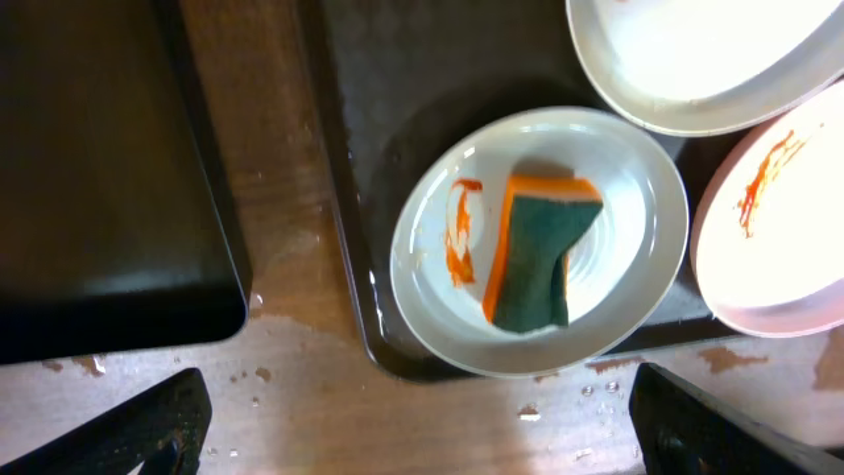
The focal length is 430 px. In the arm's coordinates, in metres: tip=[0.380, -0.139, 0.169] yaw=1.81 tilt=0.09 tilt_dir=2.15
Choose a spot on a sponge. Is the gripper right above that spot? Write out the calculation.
Sponge: at (534, 251)
Spot straight below the gripper: (397, 172)
Error right in the picture: about 0.078 m
Error up in the picture: about -0.040 m
Picture right, in the arm's axes = (cos(yaw), sin(yaw)) = (cos(1.81), sin(1.81)) = (-0.237, 0.972)
Picture up, in the arm's axes = (-sin(yaw), cos(yaw)) = (-0.972, -0.237)
Move = error right * picture right + error up * picture up = 0.078 * (-0.237, 0.972) + (-0.040) * (-0.972, -0.237) = (0.020, 0.085) m
New position = tip + move = (0.380, -0.139) + (0.020, 0.085) = (0.400, -0.054) m
Distance to move = sqrt(0.020^2 + 0.085^2) = 0.087 m
Lined up (within 0.02 m)? 0.087 >= 0.02, so no
